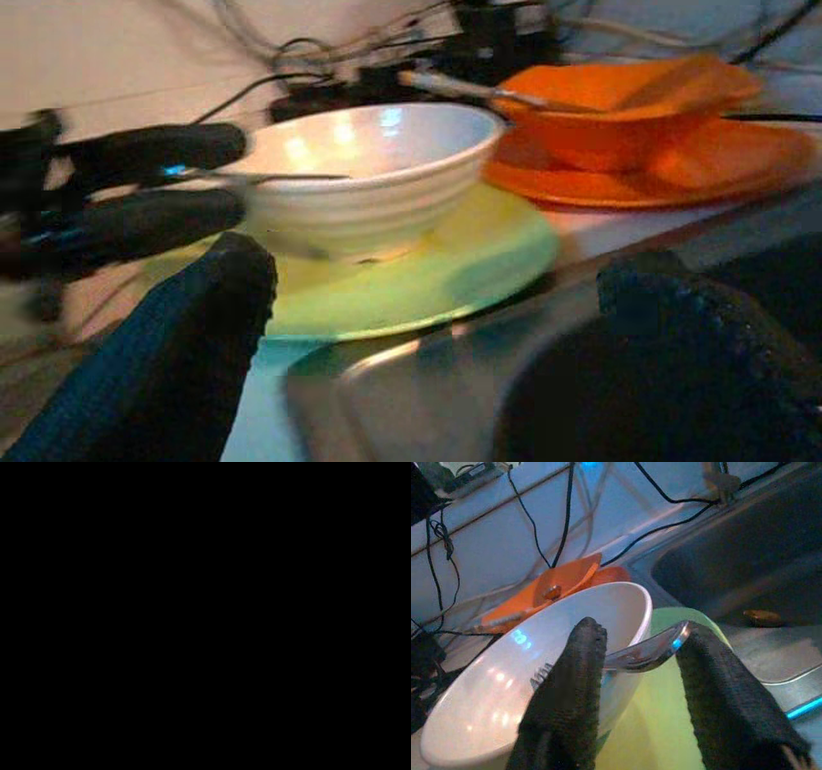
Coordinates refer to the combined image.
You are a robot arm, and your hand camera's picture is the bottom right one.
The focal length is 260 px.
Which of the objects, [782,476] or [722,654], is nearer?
[722,654]

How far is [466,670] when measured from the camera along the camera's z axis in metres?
0.222

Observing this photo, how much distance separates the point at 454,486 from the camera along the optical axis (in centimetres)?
43.6

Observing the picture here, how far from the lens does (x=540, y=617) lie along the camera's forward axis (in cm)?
25.8

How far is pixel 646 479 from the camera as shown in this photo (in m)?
0.512

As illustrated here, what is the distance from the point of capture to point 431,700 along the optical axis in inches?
15.34

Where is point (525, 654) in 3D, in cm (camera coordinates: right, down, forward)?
(-8.8, 3.6, 24.6)

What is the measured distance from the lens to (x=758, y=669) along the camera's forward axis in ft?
0.579

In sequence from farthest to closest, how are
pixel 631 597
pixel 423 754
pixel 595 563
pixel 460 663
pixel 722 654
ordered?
pixel 460 663, pixel 595 563, pixel 631 597, pixel 423 754, pixel 722 654

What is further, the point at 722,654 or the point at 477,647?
the point at 477,647

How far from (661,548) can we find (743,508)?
0.171 metres

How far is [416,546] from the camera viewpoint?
0.478m

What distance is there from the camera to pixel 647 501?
1.763 feet

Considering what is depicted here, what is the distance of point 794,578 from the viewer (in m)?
0.515

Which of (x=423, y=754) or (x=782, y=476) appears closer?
(x=423, y=754)

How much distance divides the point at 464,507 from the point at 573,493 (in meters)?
0.201

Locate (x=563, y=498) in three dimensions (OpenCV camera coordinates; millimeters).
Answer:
(-103, -226, 495)

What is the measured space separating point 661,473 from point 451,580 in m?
0.476

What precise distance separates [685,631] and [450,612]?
0.609m

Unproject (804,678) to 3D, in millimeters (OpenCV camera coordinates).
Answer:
(113, 38, 157)

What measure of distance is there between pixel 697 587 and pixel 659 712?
1.235 ft

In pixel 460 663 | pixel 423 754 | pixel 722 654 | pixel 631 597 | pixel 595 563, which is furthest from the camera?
pixel 460 663

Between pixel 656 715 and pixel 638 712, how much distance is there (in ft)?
0.052
